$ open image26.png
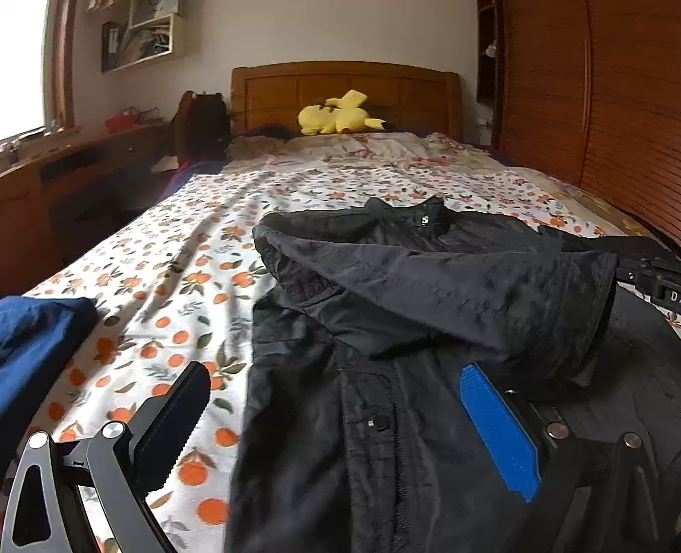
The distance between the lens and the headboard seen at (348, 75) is 5.3 ft.
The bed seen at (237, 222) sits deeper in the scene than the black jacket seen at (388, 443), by 1.2 ft.
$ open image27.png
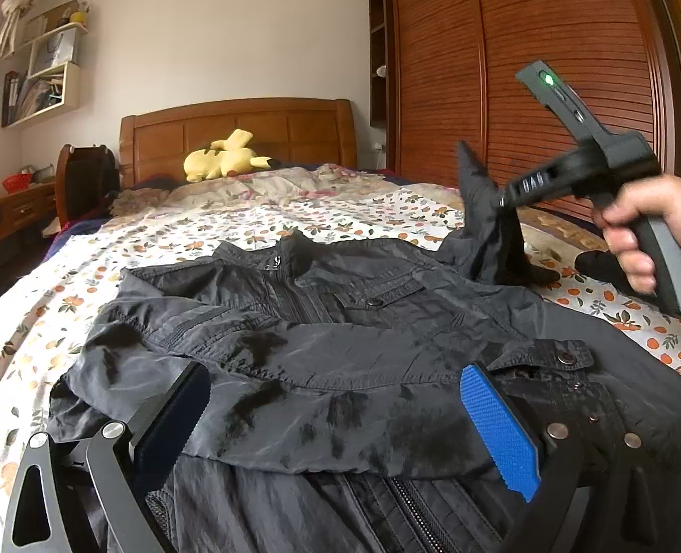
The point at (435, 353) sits 0.8 ft from the camera.
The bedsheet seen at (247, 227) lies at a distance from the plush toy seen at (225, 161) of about 3.0 ft.
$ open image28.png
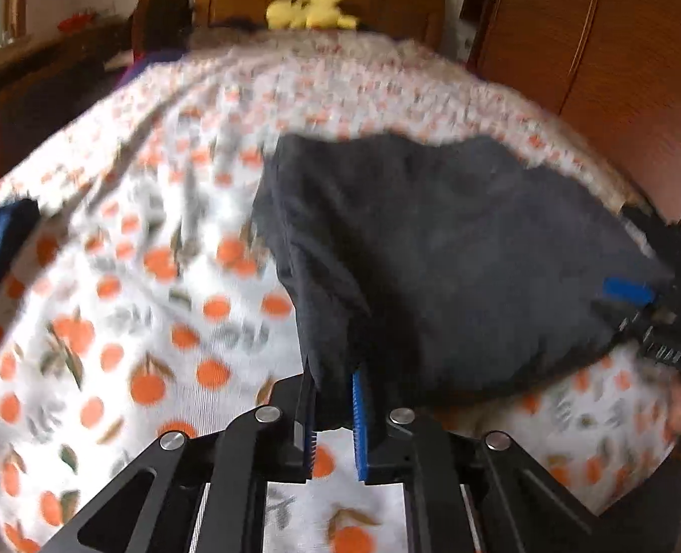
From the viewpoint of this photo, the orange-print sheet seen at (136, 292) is 0.6 ft away.
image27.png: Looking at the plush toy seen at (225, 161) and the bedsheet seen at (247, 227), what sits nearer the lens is the bedsheet.
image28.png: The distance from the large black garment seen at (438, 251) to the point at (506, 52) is 5.3 ft.
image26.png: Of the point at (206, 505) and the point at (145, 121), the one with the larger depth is the point at (145, 121).
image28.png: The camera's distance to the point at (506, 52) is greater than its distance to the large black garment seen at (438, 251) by 2.9 ft.
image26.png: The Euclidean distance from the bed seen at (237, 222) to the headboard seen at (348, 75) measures 5.1 ft.
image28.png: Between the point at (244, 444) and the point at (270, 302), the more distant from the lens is the point at (270, 302).
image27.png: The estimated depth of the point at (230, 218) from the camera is 2.8 ft.
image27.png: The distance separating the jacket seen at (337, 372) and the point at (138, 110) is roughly 6.6 ft.
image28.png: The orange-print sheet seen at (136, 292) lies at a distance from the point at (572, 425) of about 1.1 ft.
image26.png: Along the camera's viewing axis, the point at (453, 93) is 5.6 ft out.
